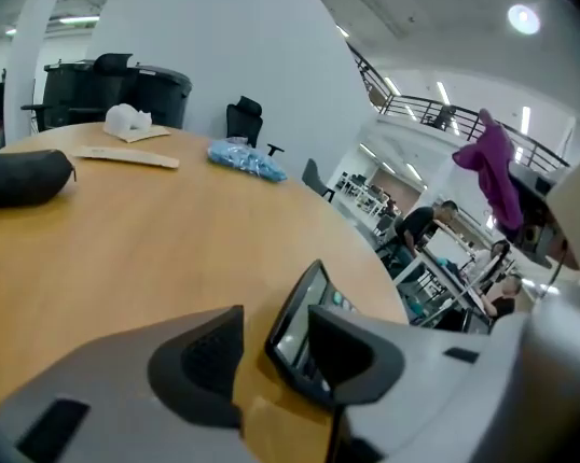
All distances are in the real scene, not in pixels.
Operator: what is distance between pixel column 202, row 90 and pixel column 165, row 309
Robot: 86.9 inches.
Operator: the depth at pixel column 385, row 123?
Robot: 142.3 inches.
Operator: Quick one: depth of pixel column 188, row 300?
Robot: 4.5 inches.
